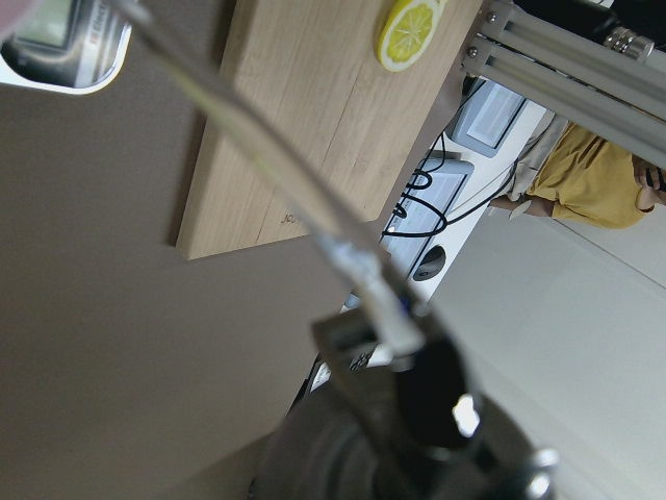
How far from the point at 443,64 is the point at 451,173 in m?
0.423

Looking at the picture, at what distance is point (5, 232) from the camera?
252 millimetres

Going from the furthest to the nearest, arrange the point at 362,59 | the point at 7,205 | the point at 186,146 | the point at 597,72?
the point at 597,72 > the point at 362,59 > the point at 186,146 > the point at 7,205

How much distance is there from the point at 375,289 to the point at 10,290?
0.212 metres

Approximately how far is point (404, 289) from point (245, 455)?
0.614 meters

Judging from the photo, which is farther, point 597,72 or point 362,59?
point 597,72

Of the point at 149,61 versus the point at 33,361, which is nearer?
the point at 149,61

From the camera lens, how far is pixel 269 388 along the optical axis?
0.635m

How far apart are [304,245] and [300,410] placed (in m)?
0.285

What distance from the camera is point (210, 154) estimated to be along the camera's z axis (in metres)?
0.305

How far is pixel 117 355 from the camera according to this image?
0.377 meters

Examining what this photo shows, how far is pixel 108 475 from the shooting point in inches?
18.77

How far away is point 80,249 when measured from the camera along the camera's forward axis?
29.2 cm

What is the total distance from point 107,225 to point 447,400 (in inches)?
8.91

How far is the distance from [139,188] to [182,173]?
30 millimetres

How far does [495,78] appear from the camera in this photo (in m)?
0.462

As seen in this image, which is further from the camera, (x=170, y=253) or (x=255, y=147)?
(x=170, y=253)

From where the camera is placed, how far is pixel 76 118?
0.797 ft

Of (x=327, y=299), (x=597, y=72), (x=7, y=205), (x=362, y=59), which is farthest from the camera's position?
(x=327, y=299)

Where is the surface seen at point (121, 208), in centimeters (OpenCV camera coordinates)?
(-13.1, -2.4, 29.5)

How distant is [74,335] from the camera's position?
0.332m

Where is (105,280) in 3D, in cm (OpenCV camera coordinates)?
(-15.3, 2.1, 32.1)

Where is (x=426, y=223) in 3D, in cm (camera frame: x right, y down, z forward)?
(17.1, -4.7, 89.7)
